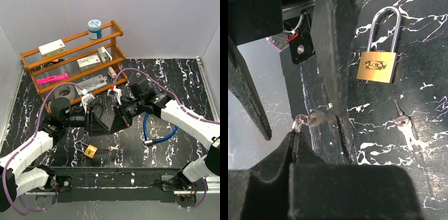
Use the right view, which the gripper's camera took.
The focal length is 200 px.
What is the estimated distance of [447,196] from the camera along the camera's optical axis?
0.922 feet

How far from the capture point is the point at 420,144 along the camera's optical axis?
301 millimetres

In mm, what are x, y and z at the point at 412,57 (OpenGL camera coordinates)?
(106, 75, -309)

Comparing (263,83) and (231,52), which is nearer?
(231,52)

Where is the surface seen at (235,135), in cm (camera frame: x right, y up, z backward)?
(-34.5, -8.7, -62.1)

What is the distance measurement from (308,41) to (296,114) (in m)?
0.160

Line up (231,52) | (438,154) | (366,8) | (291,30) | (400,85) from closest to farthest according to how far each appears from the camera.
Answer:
(231,52)
(438,154)
(400,85)
(366,8)
(291,30)

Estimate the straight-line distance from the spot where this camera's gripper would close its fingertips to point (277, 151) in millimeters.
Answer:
49

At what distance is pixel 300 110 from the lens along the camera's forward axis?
1.433 ft

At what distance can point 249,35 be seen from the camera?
0.456ft

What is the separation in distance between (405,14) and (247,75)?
283mm

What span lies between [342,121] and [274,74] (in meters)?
0.238

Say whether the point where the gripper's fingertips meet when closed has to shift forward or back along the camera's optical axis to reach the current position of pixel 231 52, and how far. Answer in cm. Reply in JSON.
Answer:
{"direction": "back", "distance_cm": 5.1}

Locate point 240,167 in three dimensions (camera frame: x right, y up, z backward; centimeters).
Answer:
(-31.5, -18.6, -59.7)

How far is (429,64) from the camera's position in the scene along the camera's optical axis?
296 mm

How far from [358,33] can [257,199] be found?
1.172 ft

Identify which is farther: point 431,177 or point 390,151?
point 390,151

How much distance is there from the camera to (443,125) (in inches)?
11.24

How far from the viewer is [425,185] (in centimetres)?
29.5

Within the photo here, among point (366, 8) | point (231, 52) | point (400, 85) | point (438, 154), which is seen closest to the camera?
point (231, 52)

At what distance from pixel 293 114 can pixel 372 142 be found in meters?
0.195

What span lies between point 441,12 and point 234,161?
658mm

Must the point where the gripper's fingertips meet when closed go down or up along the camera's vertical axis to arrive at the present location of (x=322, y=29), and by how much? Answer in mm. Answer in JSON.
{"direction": "up", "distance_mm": 66}

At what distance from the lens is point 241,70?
101 mm

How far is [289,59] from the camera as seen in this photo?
1.514 ft

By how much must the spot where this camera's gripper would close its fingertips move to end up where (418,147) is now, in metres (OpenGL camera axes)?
(0.144, -0.035, -0.156)

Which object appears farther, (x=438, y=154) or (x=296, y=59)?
(x=296, y=59)
